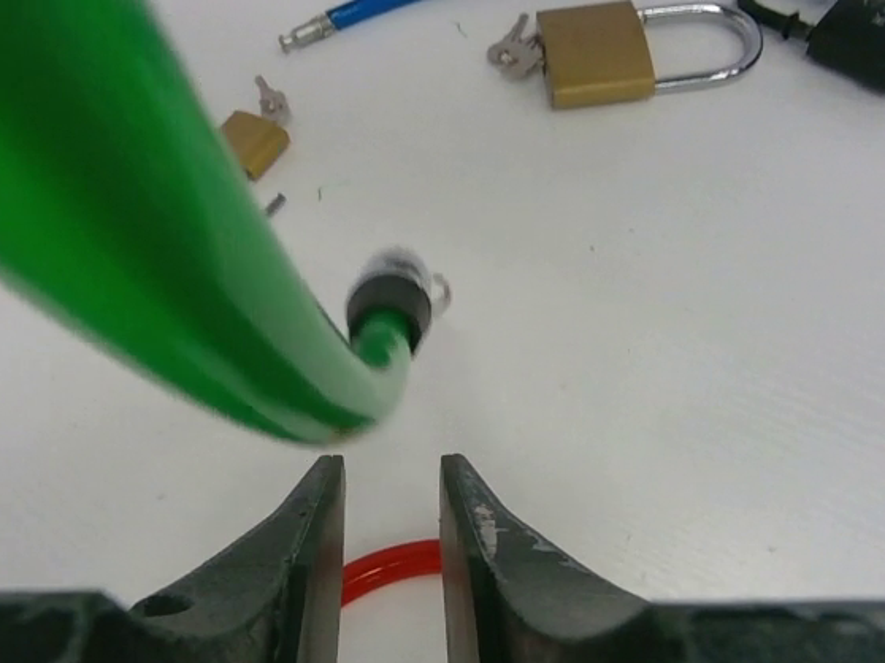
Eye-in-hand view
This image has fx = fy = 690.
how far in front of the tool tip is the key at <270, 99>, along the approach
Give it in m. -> 0.283 m
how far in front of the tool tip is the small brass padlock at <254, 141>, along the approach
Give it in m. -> 0.244 m
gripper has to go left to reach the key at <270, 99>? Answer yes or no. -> Yes
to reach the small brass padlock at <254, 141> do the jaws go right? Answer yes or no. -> No
